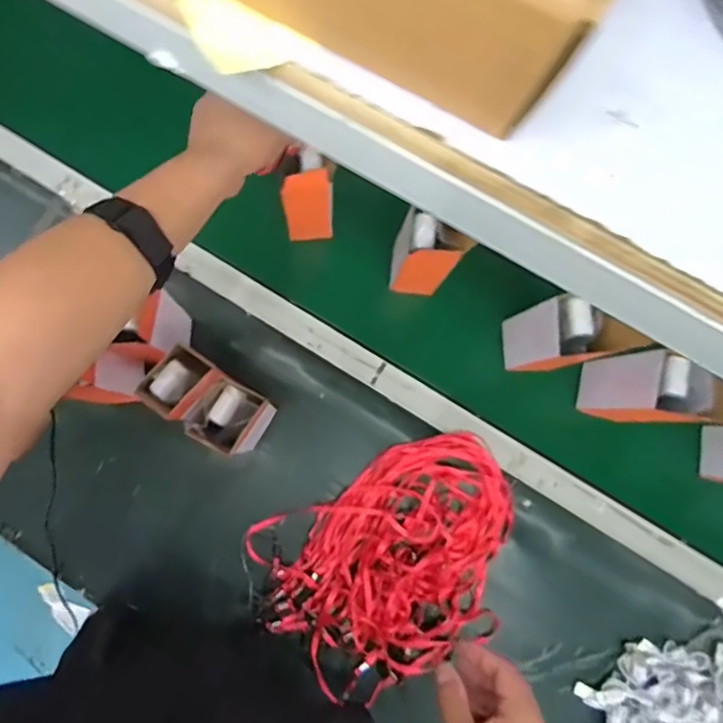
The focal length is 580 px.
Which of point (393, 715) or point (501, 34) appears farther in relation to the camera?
point (393, 715)

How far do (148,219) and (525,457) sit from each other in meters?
0.559

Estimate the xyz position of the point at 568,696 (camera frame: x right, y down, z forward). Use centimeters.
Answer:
(23.0, 38.1, 74.6)

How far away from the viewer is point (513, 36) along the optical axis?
182 millimetres

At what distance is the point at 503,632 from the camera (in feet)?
2.474

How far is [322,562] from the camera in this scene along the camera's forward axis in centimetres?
71.7

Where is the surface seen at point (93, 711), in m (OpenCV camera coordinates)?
(-0.311, 0.397, 0.666)

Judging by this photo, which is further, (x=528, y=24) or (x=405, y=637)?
(x=405, y=637)

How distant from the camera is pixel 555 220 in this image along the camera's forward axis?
0.765 ft

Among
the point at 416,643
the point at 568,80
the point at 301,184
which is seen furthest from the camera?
the point at 416,643

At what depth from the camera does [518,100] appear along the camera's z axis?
7.96 inches

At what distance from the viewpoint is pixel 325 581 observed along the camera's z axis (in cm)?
71.4

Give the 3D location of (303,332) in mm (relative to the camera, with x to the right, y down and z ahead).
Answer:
(-81, -42, 759)

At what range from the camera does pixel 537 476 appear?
763 millimetres

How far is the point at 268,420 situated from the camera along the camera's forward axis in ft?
2.449

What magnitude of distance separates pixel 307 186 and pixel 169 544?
0.475 m

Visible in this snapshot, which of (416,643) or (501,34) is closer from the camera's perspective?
(501,34)

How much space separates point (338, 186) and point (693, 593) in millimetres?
647

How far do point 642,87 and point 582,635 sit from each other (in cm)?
67.6

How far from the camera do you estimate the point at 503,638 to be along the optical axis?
0.753 meters

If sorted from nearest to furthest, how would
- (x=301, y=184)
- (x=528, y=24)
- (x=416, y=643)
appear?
1. (x=528, y=24)
2. (x=301, y=184)
3. (x=416, y=643)

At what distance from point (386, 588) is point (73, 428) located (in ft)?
1.403

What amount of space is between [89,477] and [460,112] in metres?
0.667
